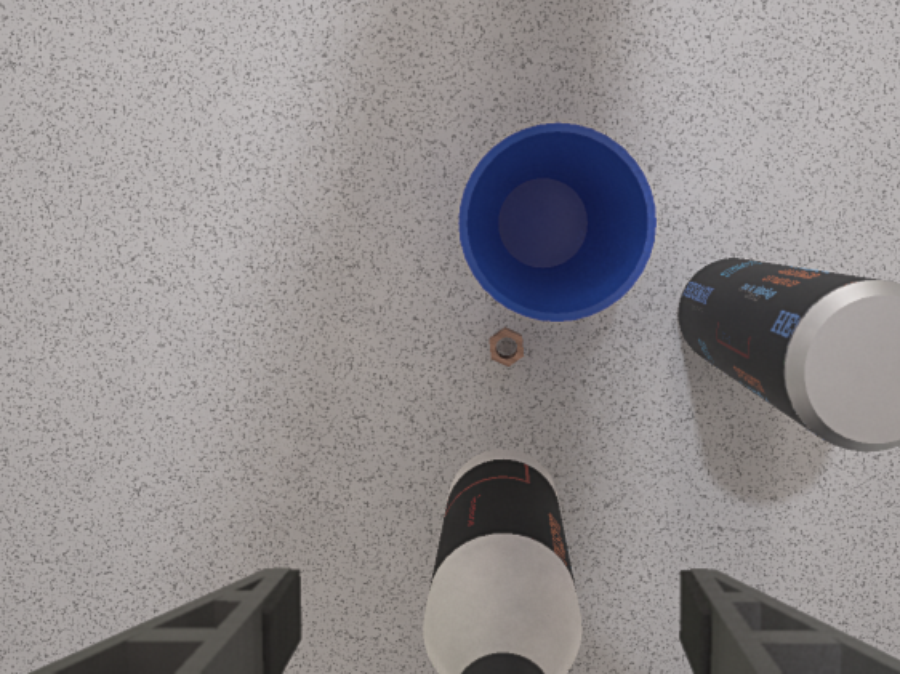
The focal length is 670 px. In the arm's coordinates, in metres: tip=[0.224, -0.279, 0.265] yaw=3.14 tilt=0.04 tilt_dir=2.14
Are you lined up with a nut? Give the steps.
Nut: pixel (511, 357)
Where the gripper would land: (498, 366)
Offset right in the image ≈ 0.006 m
Offset up in the image ≈ 0.005 m
Image right, in the arm's axes = (cos(yaw), sin(yaw)) = (cos(3.14), sin(3.14)) = (-1.000, 0.002)
Image up, in the arm's axes = (-sin(yaw), cos(yaw)) = (-0.002, -1.000)
Move = offset right × image right + offset up × image up = 0.006 × (-1.000, 0.002) + 0.005 × (-0.002, -1.000) = (-0.006, -0.005) m
Target = tip + move = (0.224, -0.279) + (-0.006, -0.005) = (0.218, -0.284) m
Distance to move = √((-0.006)² + (-0.005)²) = 0.008 m
Lined up (within 0.02 m)? 0.008 < 0.02, so yes
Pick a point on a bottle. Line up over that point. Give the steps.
Bottle: pixel (502, 573)
Where the gripper would land: (498, 366)
Offset right in the image ≈ 0.001 m
Offset up in the image ≈ -0.046 m
Image right, in the arm's axes = (cos(yaw), sin(yaw)) = (cos(3.14), sin(3.14)) = (-1.000, 0.002)
Image up, in the arm's axes = (-sin(yaw), cos(yaw)) = (-0.002, -1.000)
Move = offset right × image right + offset up × image up = 0.001 × (-1.000, 0.002) + (-0.046) × (-0.002, -1.000) = (-0.001, 0.046) m
Target = tip + move = (0.224, -0.279) + (-0.001, 0.046) = (0.223, -0.233) m
Distance to move = √((-0.001)² + 0.046²) = 0.046 m
Lined up to begin with (within 0.02 m)? 0.046 ≥ 0.02, so no
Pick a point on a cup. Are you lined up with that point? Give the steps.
Cup: pixel (558, 221)
Where the gripper would land: (498, 366)
Offset right in the image ≈ 0.029 m
Offset up in the image ≈ 0.071 m
Image right, in the arm's axes = (cos(yaw), sin(yaw)) = (cos(3.14), sin(3.14)) = (-1.000, 0.002)
Image up, in the arm's axes = (-sin(yaw), cos(yaw)) = (-0.002, -1.000)
Move = offset right × image right + offset up × image up = 0.029 × (-1.000, 0.002) + 0.071 × (-0.002, -1.000) = (-0.029, -0.071) m
Target = tip + move = (0.224, -0.279) + (-0.029, -0.071) = (0.195, -0.350) m
Distance to move = √((-0.029)² + (-0.071)²) = 0.077 m
Lined up (within 0.02 m)? 0.077 ≥ 0.02, so no
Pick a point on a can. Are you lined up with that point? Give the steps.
Can: pixel (825, 348)
Where the gripper would land: (498, 366)
Offset right in the image ≈ 0.098 m
Offset up in the image ≈ 0.033 m
Image right, in the arm's axes = (cos(yaw), sin(yaw)) = (cos(3.14), sin(3.14)) = (-1.000, 0.002)
Image up, in the arm's axes = (-sin(yaw), cos(yaw)) = (-0.002, -1.000)
Move = offset right × image right + offset up × image up = 0.098 × (-1.000, 0.002) + 0.033 × (-0.002, -1.000) = (-0.098, -0.033) m
Target = tip + move = (0.224, -0.279) + (-0.098, -0.033) = (0.126, -0.312) m
Distance to move = √((-0.098)² + (-0.033)²) = 0.103 m
Lined up (within 0.02 m)? 0.103 ≥ 0.02, so no
